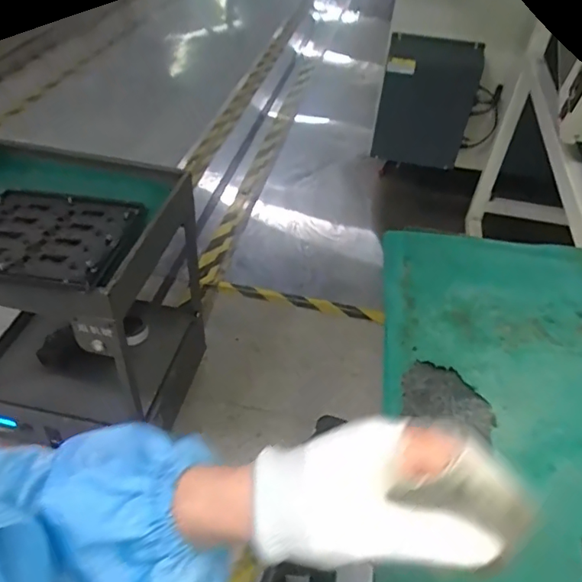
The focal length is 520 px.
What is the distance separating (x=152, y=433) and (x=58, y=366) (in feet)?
3.317

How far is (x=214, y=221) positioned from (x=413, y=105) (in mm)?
821

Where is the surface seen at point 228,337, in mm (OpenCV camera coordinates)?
(-178, 134, 1487)

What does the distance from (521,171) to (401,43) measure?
20.27 inches

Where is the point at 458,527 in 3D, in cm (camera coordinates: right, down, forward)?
(8.0, 11.3, 24.8)

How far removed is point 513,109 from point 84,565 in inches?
57.15

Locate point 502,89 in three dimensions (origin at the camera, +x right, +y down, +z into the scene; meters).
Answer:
(0.656, -0.623, 1.607)

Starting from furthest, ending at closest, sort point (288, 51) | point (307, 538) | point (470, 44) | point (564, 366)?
point (288, 51) → point (470, 44) → point (564, 366) → point (307, 538)

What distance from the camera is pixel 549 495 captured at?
426mm

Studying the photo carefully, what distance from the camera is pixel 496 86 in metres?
1.592

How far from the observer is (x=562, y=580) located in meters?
0.379

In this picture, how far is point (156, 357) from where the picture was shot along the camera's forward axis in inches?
50.02

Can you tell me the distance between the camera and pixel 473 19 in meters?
1.471

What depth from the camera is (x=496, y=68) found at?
1563mm

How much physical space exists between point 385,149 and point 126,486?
1.687 meters

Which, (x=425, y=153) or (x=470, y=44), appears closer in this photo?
(x=470, y=44)

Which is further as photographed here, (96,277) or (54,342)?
(54,342)

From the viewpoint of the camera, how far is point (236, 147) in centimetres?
221.1

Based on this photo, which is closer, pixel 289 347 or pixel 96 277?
pixel 96 277

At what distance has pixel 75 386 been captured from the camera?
1.193 meters

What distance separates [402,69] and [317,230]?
24.49 inches

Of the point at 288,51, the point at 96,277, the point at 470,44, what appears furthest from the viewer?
the point at 288,51

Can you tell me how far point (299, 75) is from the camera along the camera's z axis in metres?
2.585
